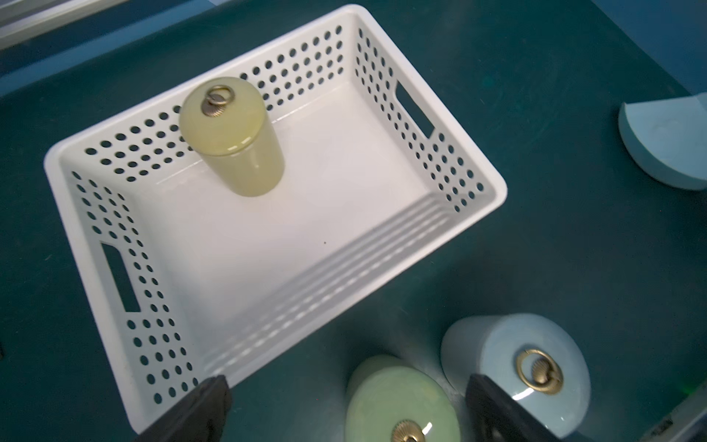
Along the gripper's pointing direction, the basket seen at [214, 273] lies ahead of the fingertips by 16.4 cm.
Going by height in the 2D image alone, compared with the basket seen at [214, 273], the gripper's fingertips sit lower.
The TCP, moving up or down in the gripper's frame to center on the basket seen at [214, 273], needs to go 6.8 cm down.
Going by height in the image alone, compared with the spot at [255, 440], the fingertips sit higher.
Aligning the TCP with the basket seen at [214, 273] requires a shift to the left.
